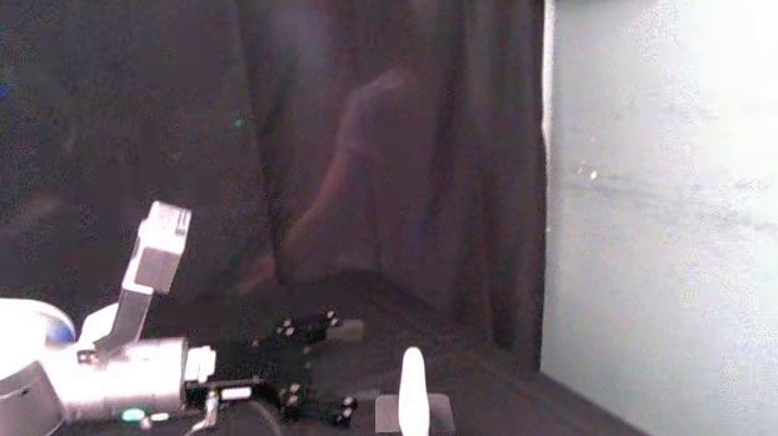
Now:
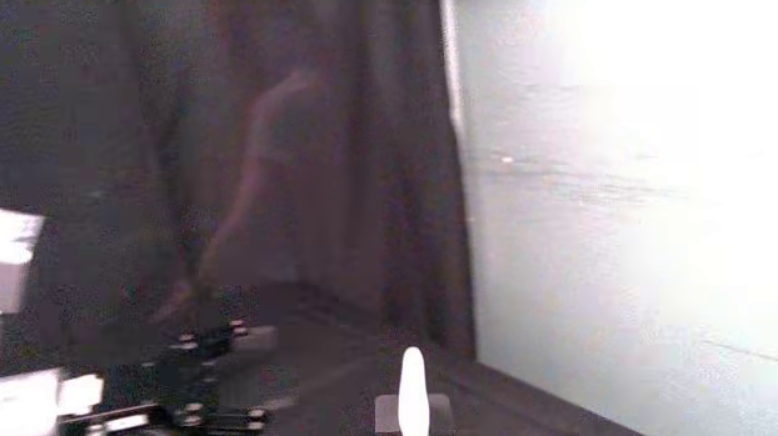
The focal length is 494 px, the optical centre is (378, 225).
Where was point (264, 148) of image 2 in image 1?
[354, 142]
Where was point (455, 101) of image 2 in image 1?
[546, 112]
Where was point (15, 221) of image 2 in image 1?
[175, 216]
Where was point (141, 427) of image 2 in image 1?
[248, 399]
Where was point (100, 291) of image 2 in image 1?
[196, 262]
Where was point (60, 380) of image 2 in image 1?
[186, 349]
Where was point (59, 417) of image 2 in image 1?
[186, 382]
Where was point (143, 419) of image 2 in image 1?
[249, 392]
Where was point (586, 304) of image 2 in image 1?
[661, 329]
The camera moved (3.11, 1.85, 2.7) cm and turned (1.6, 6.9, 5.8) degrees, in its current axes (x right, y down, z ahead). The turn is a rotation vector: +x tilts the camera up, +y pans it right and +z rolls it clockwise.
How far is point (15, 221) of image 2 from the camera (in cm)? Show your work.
Match in image 1: (175, 216)
Lens distortion: small
Corrected for the turn = (175, 216) rotated by (-1.6, -6.9, -5.8) degrees = (102, 255)
Shift in x = 102 - 15 = 87 px
Pixels from centre = 102 - 378 = -276 px
Depth = (focal length · move right - pixels from centre · move ahead) / shift = (494 · 3.11 - (-276) · 2.7) / 87 = (1536.34 - (-745.2)) / 87 = 2281.54 / 87 = 26.2 cm
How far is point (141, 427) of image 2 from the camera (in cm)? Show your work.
Match in image 1: (248, 399)
Lens distortion: small
Corrected for the turn = (248, 399) rotated by (-1.6, -6.9, -5.8) degrees = (201, 438)
Shift in x = 201 - 141 = 60 px
Pixels from centre = 201 - 378 = -177 px
Depth = (focal length · move right - pixels from centre · move ahead) / shift = (494 · 3.11 - (-177) · 2.7) / 60 = (1536.34 - (-477.9)) / 60 = 2014.24 / 60 = 33.6 cm
